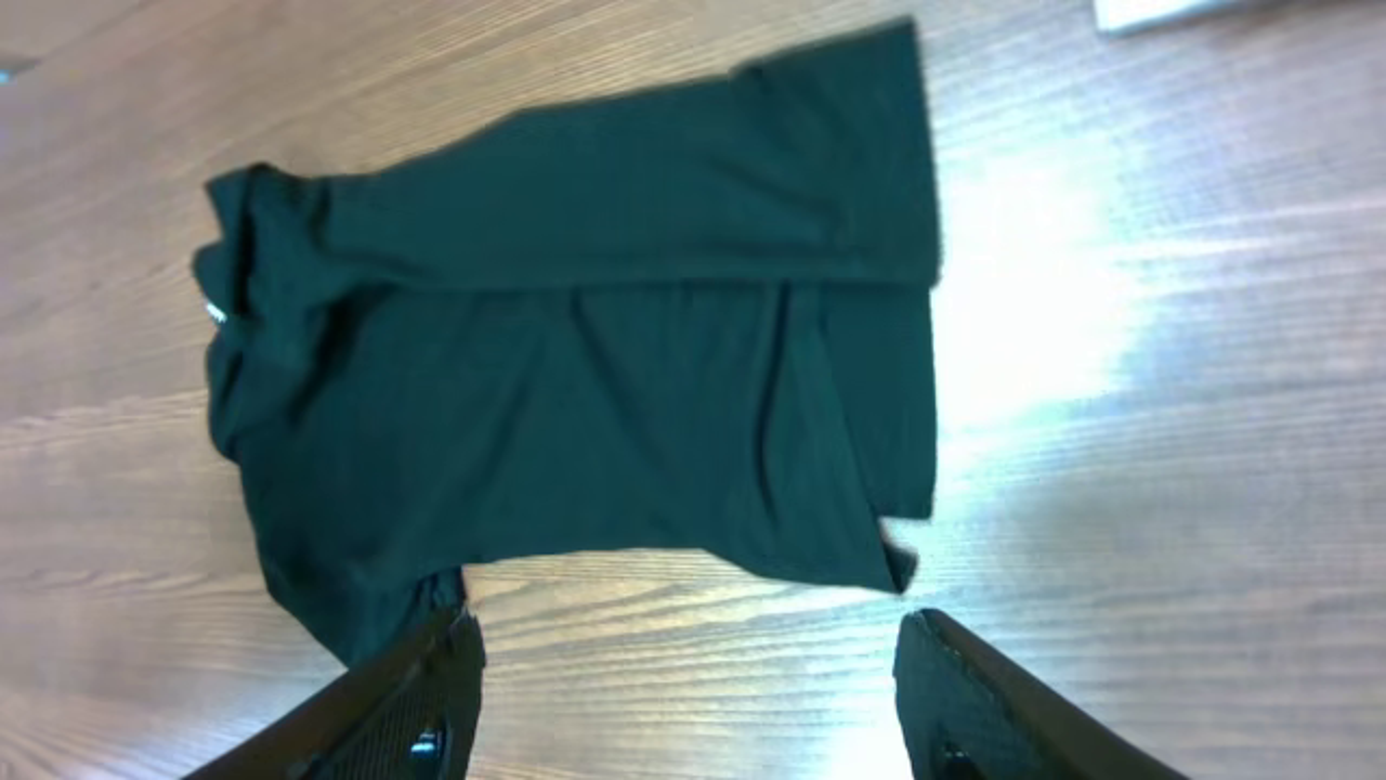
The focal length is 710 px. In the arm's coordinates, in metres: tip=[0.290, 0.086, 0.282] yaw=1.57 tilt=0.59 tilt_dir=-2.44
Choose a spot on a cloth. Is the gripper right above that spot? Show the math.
Cloth: pixel (570, 347)
Spot straight below the gripper: (914, 463)
Offset right in the picture ≈ -0.208 m
Offset up in the picture ≈ 0.064 m
Picture right, in the arm's axes = (cos(yaw), sin(yaw)) = (cos(1.57), sin(1.57)) = (0.001, 1.000)
Picture up, in the arm's axes = (-sin(yaw), cos(yaw)) = (-1.000, 0.001)
Move = offset right × picture right + offset up × picture up = -0.208 × (0.001, 1.000) + 0.064 × (-1.000, 0.001) = (-0.064, -0.208) m
New position = tip + move = (0.290, 0.086) + (-0.064, -0.208) = (0.226, -0.122) m
Distance to move = √((-0.064)² + (-0.208)²) = 0.218 m
Lined up (within 0.02 m)? 0.218 ≥ 0.02, so no
